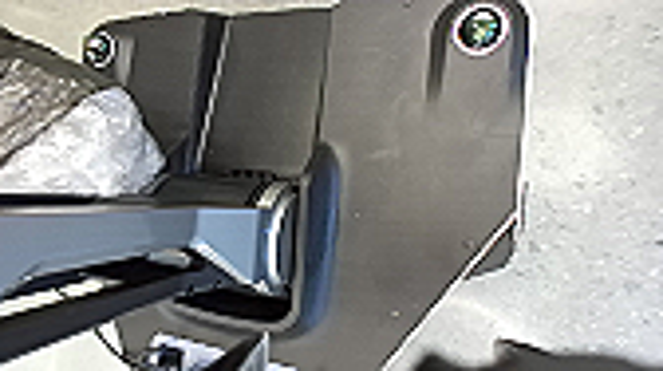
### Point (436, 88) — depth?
397 millimetres

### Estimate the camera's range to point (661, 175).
564 millimetres

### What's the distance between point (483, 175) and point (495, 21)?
162 millimetres

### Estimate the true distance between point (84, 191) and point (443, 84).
380 millimetres

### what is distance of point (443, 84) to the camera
394 millimetres

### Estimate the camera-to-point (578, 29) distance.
588 millimetres

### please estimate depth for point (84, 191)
335 millimetres

